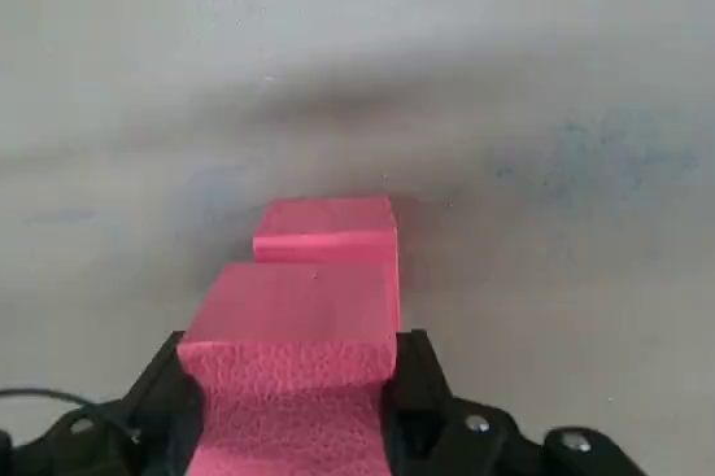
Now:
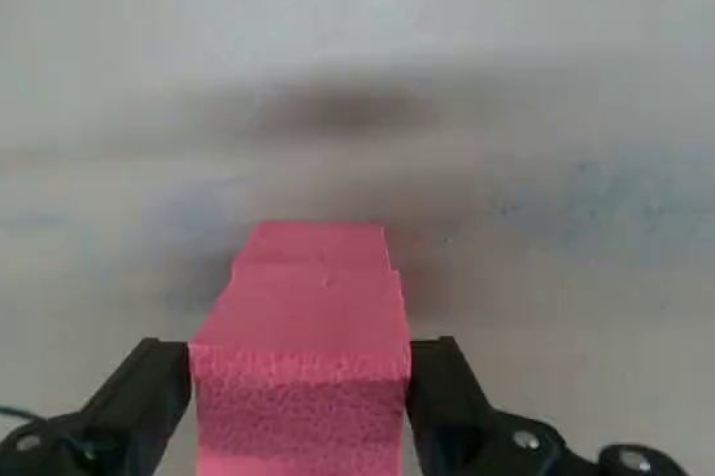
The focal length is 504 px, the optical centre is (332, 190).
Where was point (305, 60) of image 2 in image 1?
[305, 49]
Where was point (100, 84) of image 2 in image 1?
[120, 88]
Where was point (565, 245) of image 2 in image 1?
[560, 202]
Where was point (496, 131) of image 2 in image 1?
[487, 101]
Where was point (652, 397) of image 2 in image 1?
[653, 338]
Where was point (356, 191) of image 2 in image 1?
[362, 167]
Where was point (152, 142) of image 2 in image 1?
[172, 136]
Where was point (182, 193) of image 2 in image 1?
[202, 182]
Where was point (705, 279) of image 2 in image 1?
[694, 224]
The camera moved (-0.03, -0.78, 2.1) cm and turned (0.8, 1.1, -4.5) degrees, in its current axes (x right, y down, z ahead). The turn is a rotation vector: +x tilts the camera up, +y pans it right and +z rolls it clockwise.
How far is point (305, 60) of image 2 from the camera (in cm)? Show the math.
Match in image 1: (305, 49)
Lens distortion: small
Corrected for the turn = (305, 49) rotated by (-0.8, -1.1, 4.5) degrees = (306, 54)
Shift in y = 54 - 60 = -6 px, too small to triangulate
Estimated depth ~ 23.4 cm
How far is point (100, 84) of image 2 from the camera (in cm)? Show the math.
Match in image 1: (120, 88)
Lens distortion: small
Corrected for the turn = (120, 88) rotated by (-0.8, -1.1, 4.5) degrees = (118, 78)
Shift in x = 118 - 100 = 18 px
Pixels from centre = 118 - 332 = -214 px
Depth = (focal length * move right - pixels from centre * move ahead) / shift = (504 * (-0.03) - (-214) * 2.1) / 18 = (-15.12 - (-449.4)) / 18 = 434.28 / 18 = 24.1 cm
